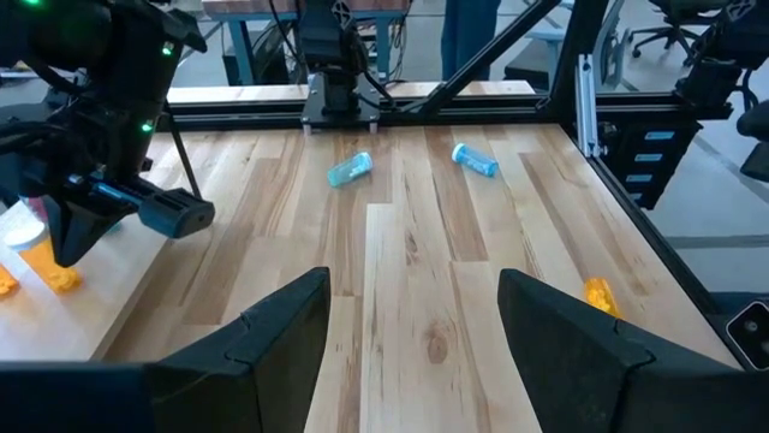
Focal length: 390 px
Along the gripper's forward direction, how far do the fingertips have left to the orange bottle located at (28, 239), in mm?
approx. 179 mm

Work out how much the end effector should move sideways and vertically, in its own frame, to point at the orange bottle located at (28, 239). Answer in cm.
left by 29.1 cm, down by 6.2 cm

